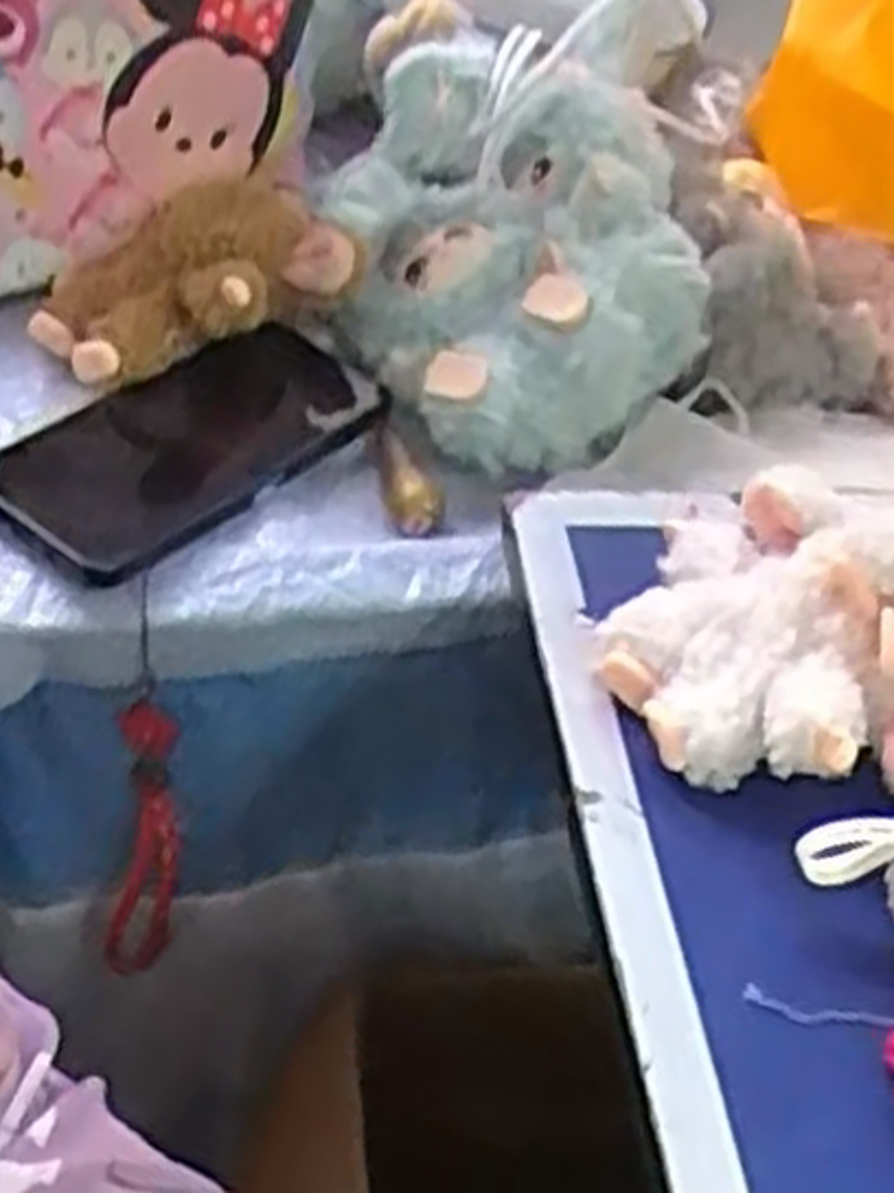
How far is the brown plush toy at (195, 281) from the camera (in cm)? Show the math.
Opposite edges: (33, 339), (330, 223)
True size ≈ 13.5 cm
Size in the image = √((330 - 33)² + (339 - 223)²) = 319 px
Focal length ≈ 1560 px
Distance from the camera = focal length × true size / size in the image = 1560 × 13.5 / 319 = 66.0 cm
